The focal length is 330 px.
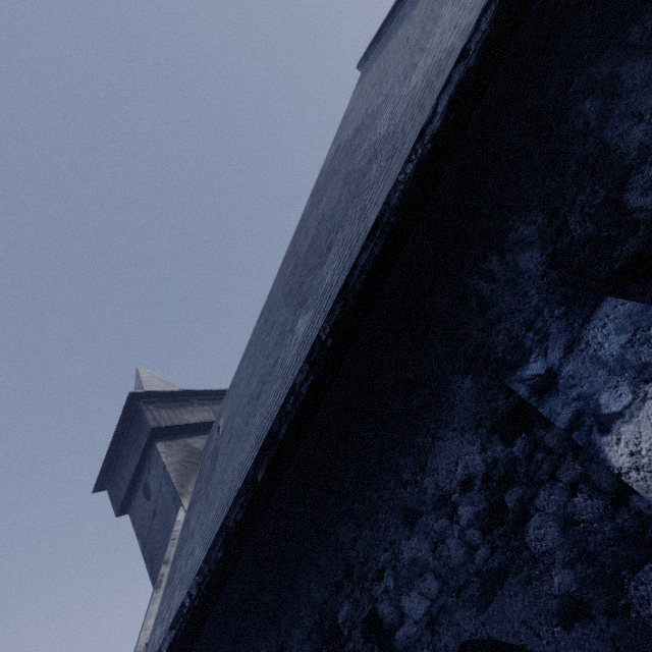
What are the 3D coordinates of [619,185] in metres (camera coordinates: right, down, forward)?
(1.72, -0.82, 1.91)

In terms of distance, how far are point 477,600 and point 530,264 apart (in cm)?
225

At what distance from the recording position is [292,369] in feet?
12.5

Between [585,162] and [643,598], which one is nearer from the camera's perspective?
[643,598]

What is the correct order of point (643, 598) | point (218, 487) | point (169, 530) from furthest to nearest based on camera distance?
point (169, 530) > point (218, 487) > point (643, 598)

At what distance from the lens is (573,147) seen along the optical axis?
2068 millimetres

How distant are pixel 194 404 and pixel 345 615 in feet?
36.2

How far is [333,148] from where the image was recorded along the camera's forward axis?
8.31 meters

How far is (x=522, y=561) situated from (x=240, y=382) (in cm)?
722

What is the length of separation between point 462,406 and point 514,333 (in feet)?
2.04

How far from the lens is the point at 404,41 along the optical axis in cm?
492

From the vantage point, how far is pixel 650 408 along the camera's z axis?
1275 mm

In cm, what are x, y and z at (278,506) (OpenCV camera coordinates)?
(-49, 186, 336)

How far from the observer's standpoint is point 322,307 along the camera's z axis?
3.62 metres

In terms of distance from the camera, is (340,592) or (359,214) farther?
(359,214)

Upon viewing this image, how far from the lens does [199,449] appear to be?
36.4ft

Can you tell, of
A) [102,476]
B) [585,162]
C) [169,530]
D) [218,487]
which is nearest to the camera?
[585,162]

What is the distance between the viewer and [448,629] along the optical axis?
7.35ft

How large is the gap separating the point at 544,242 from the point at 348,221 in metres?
2.31

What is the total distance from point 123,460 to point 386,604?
11876mm

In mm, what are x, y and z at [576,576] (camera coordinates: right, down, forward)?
(1422, 1422, 1854)

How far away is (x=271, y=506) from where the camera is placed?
11.2 ft

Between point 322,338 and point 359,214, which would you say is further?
point 359,214
